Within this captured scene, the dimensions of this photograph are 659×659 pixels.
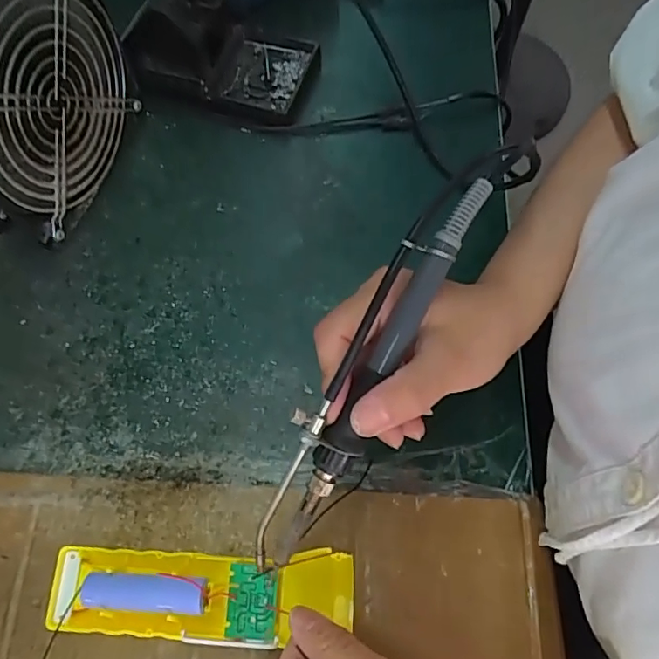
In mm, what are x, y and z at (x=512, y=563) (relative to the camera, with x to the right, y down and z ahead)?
(101, 130, 292)

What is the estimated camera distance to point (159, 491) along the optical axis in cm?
30.4

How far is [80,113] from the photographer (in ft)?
1.075

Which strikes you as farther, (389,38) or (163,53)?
(389,38)

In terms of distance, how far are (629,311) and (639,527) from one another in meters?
0.084

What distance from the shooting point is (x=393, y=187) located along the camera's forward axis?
1.274ft

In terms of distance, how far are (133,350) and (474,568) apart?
24.6 cm

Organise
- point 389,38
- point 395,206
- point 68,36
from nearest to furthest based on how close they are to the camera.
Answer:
point 68,36 < point 395,206 < point 389,38

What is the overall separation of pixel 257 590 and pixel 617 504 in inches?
6.76

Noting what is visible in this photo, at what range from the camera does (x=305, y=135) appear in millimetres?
401

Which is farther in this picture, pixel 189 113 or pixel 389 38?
pixel 389 38

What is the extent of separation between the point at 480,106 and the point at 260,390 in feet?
0.871

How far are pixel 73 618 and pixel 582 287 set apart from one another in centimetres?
30.5

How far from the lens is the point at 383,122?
1.313 feet

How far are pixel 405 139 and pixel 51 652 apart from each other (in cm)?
39.8

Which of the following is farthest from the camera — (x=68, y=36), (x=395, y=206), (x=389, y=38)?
(x=389, y=38)

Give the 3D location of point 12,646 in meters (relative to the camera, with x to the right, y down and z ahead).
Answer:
(-0.173, 0.173, 0.272)

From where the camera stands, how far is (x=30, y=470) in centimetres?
30.8

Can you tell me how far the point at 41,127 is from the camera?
0.303 meters

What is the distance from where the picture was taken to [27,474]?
0.998 ft

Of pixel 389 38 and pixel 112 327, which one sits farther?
pixel 389 38

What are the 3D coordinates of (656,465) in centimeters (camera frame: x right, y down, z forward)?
(11.6, 4.9, 19.2)

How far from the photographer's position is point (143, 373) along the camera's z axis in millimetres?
336
